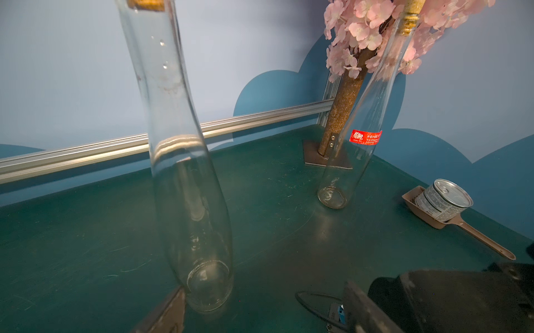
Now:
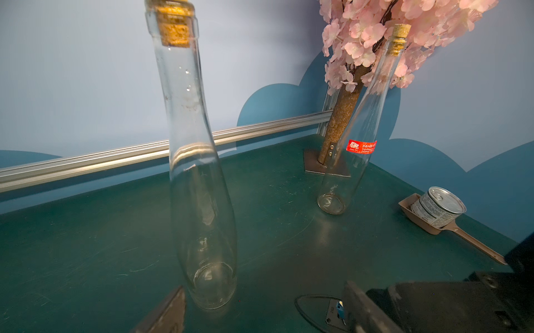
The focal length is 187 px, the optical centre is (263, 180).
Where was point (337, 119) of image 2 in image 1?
[339, 108]
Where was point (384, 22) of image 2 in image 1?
[392, 1]
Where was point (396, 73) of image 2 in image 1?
[404, 57]
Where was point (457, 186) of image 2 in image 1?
[462, 179]
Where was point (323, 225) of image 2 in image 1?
[323, 220]
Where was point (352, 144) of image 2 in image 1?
[356, 134]
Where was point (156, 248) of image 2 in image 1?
[148, 246]
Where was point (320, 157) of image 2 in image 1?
[320, 148]
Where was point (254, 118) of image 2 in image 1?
[251, 108]
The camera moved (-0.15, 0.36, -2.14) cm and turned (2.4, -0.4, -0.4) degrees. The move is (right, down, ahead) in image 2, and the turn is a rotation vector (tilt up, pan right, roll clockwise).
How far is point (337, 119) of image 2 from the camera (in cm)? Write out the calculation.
Match in image 1: (339, 108)
Lens distortion: small
With the camera's turn undone = (339, 108) rotated by (-2.4, 0.4, 0.4) degrees = (340, 117)
Parallax in x = 340 - 337 = 3 px, too small to triangulate
Depth ~ 52.8 cm
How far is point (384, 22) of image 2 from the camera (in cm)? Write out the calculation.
Match in image 1: (392, 1)
Lens distortion: small, but non-square pixels can throw off triangulation
Depth ~ 37.1 cm
